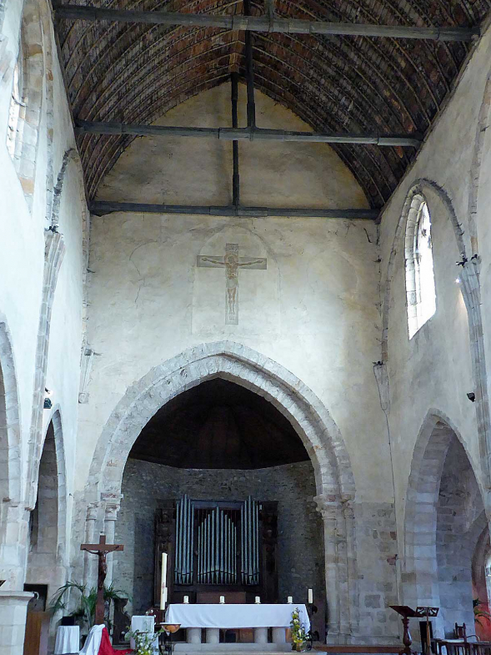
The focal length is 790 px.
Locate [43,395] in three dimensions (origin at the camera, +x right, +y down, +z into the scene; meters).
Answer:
(-2.93, 0.98, 11.36)

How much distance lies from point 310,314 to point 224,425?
21.0 feet

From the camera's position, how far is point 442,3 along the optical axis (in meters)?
12.2

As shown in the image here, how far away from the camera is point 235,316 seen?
16308 mm

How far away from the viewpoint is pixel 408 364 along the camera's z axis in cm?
1493

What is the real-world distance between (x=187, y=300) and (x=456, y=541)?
280 inches

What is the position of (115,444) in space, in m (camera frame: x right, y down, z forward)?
(-2.57, 2.30, 15.41)

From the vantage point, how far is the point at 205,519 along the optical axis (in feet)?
64.4

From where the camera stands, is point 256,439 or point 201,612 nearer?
point 201,612

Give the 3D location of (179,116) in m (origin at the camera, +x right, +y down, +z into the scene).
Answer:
(-1.47, -4.69, 17.61)

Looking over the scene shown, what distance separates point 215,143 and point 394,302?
5383 mm

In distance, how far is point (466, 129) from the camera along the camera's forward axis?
1244 centimetres

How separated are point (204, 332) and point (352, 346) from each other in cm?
310

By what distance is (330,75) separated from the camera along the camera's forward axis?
15677 millimetres

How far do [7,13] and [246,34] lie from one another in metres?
7.83

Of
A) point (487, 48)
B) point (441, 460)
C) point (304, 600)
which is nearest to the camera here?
point (487, 48)

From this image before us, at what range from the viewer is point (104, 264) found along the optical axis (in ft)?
54.1

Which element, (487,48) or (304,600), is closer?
(487,48)

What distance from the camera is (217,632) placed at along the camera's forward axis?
13.5 metres

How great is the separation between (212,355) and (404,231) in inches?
179

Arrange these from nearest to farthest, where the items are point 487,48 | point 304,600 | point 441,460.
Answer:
point 487,48, point 441,460, point 304,600

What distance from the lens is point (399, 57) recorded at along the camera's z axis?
13.9 m

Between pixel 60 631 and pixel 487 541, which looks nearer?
pixel 60 631
